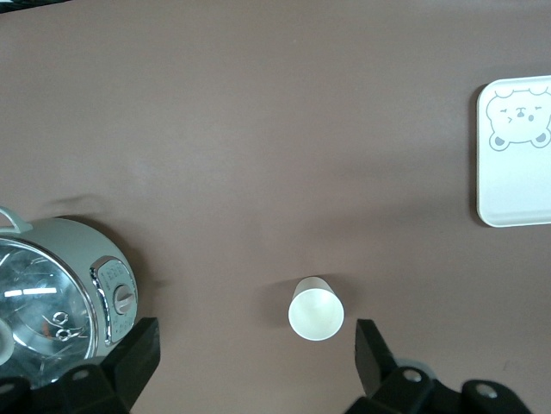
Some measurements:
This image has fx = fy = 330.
Operator: How far apart are the point at x=230, y=326 and the point at x=28, y=354 in real space, point to point, in mm? Return JSON.
Robot: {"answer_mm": 295}
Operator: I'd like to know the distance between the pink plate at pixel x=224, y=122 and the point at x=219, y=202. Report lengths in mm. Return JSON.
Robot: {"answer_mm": null}
Operator: Report the depth value at the grey-green electric cooker at pixel x=60, y=294. Report lengths in mm. Return JSON.
Robot: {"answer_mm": 479}
